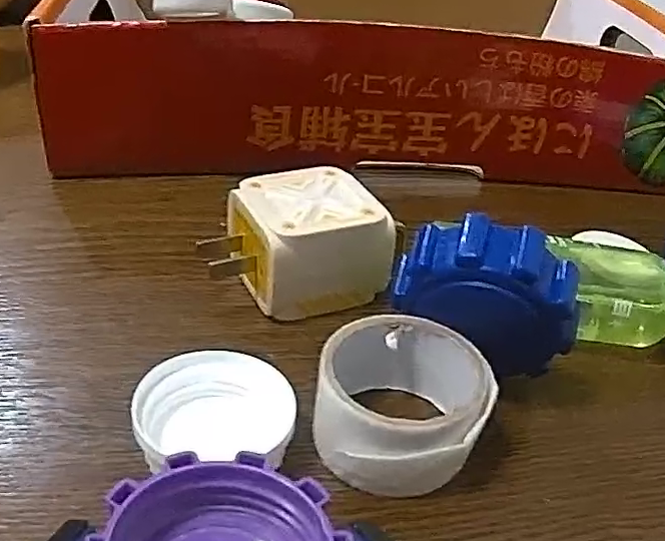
depth order the blue toothed cap at (486, 292) vs the green spray bottle at (627, 292) - farther:
green spray bottle
the red cardboard box at (386, 127) or the white cap at (213, 403) farther away:
red cardboard box
less depth (the cream plug adapter at (305, 251) vs the point at (545, 130)):
cream plug adapter at (305, 251)
estimated depth of the point at (545, 90) (mm):
307
estimated depth of the point at (180, 390) (mm):
184
the point at (458, 296) depth (mm):
194
which farther the point at (249, 471) or the point at (594, 75):
point at (594, 75)
